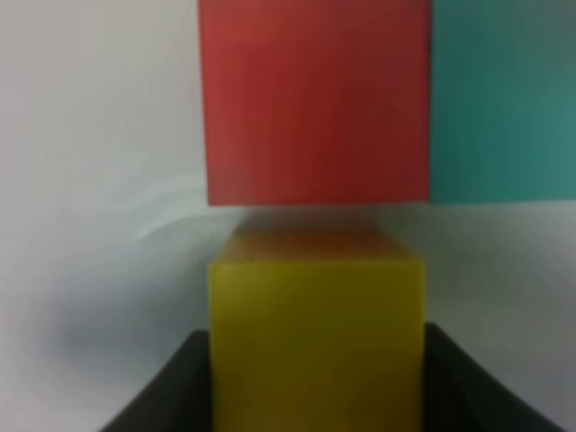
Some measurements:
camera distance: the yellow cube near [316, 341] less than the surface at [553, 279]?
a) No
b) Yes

b

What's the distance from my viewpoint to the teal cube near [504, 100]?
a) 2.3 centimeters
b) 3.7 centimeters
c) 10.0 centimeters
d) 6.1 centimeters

c

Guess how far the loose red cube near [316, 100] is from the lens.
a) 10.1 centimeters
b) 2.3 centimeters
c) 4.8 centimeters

a

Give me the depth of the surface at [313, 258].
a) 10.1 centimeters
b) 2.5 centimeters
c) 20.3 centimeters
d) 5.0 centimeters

a

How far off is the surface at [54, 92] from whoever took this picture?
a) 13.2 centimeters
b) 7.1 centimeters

a

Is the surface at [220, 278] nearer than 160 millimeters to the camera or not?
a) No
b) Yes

b

